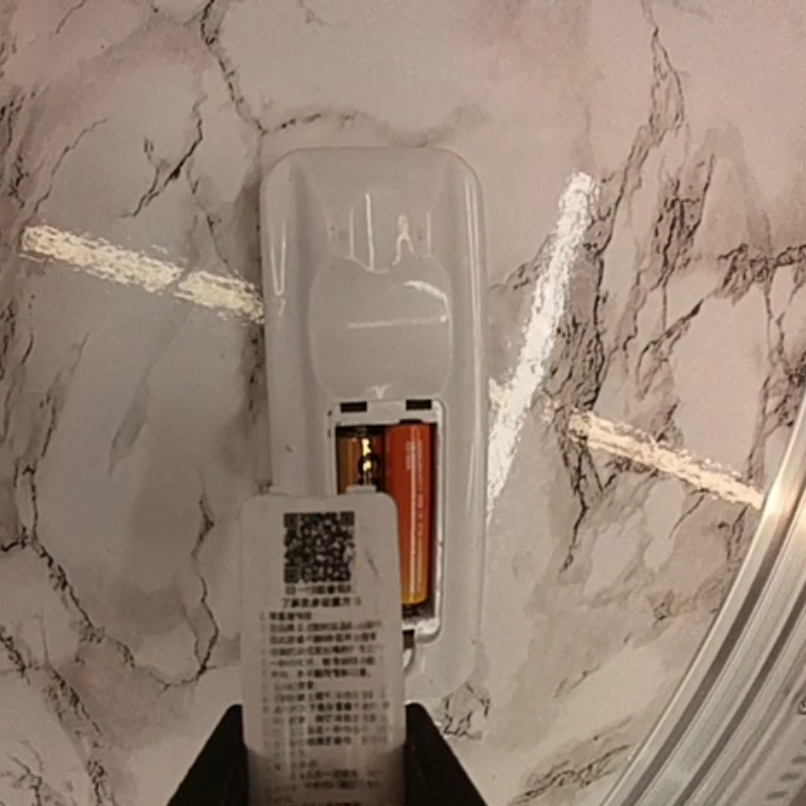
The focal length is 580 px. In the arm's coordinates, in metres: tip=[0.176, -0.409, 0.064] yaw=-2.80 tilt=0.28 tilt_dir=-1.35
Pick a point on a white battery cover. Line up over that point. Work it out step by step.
White battery cover: at (324, 649)
Spot straight below the gripper: (326, 730)
Error right in the image ≈ 0.000 m
Error up in the image ≈ 0.023 m
Image right, in the arm's axes = (cos(yaw), sin(yaw)) = (cos(-2.80), sin(-2.80)) = (-0.942, -0.335)
Image up, in the arm's axes = (-sin(yaw), cos(yaw)) = (0.335, -0.942)
Move = error right × image right + error up × image up = 0.000 × (-0.942, -0.335) + 0.023 × (0.335, -0.942) = (0.008, -0.022) m
New position = tip + move = (0.176, -0.409) + (0.008, -0.022) = (0.184, -0.431) m
Distance to move = √(0.008² + (-0.022)²) = 0.023 m
Lined up before moving (within 0.02 m)? 0.023 ≥ 0.02, so no
